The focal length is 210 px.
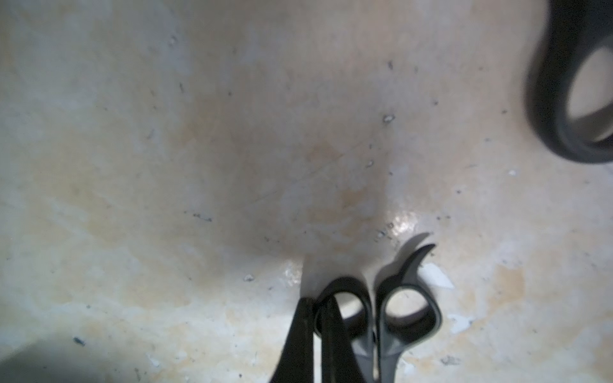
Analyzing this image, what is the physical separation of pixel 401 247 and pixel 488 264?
34 millimetres

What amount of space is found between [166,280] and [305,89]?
0.09m

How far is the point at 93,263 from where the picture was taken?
8.3 cm

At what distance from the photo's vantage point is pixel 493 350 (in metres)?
0.10

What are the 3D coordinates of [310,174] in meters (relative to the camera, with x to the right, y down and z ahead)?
(0.000, -0.004, 0.072)

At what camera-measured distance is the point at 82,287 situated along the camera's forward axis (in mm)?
87

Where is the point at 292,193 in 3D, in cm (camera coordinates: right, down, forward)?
(-0.6, 0.2, 7.4)

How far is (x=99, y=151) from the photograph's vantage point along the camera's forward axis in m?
0.07

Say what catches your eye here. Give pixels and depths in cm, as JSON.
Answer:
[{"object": "small black scissors", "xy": [407, 311], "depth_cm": 8.8}]

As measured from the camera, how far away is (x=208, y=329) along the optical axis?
0.306ft

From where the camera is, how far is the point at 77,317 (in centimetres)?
9.3

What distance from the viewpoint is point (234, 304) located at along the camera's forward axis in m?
0.09

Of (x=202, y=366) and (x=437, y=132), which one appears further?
(x=202, y=366)

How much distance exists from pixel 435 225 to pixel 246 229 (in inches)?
2.71

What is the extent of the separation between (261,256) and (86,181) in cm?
6.3

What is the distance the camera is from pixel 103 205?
0.245 ft

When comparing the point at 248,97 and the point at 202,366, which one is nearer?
the point at 248,97
